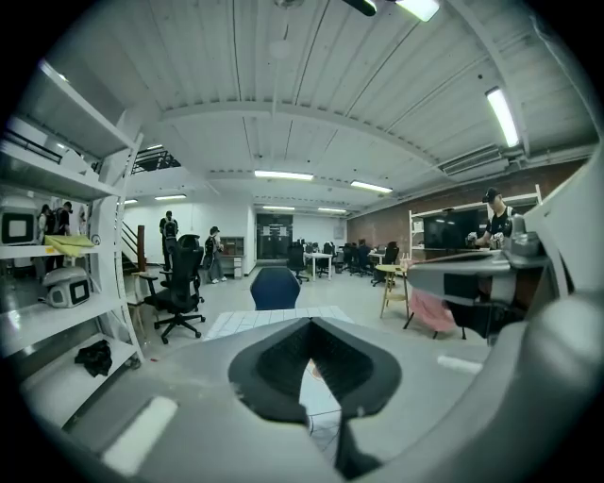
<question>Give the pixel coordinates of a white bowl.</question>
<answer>This image doesn't seem to have a white bowl in it.</answer>
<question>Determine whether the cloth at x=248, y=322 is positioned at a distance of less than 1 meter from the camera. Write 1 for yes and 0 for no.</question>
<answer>1</answer>
